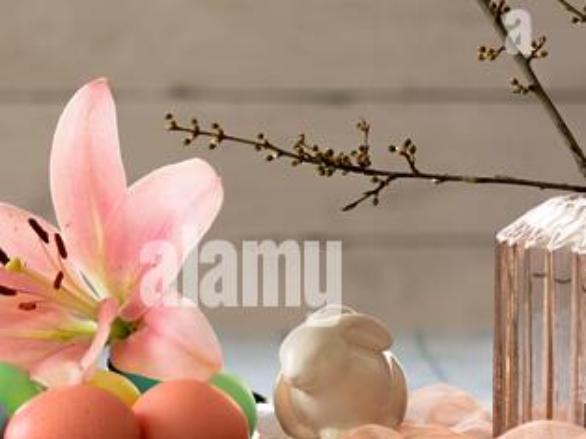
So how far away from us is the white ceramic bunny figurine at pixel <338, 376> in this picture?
1.25 m
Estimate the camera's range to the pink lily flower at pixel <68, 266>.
1.25 m
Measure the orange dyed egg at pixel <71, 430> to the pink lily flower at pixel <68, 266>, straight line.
0.13 m
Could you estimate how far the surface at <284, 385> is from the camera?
1.27 m
